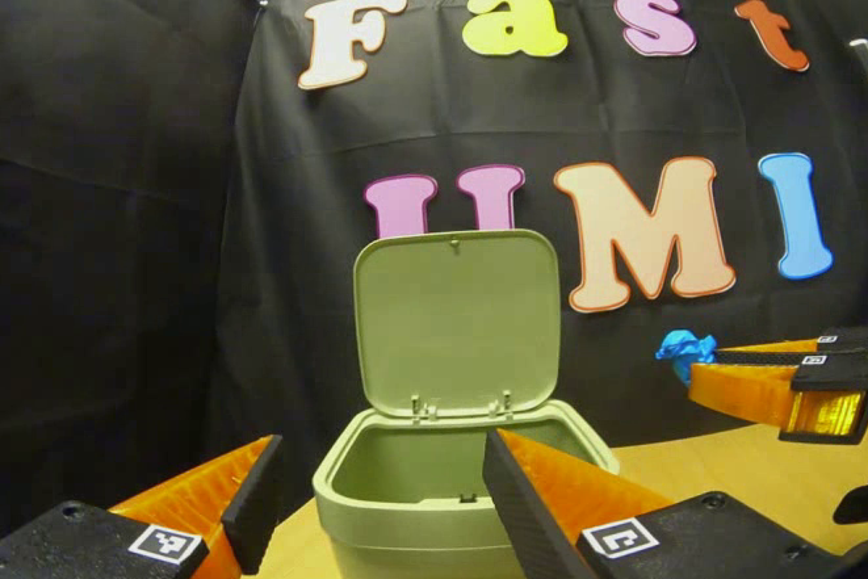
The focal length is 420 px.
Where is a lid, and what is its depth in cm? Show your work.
Pixel: (456, 289)
Endpoints: (357, 330), (560, 318)
Size in pixels = sqrt((560 - 357)^2 + (330 - 318)^2) = 203 px
Actual size ≈ 19.1 cm
Distance from the camera = focal length * actual size / size in pixels = 420 * 19.1 / 203 = 39.5 cm
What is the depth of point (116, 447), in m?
0.493
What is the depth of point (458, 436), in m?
0.363
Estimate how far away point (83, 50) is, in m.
0.435
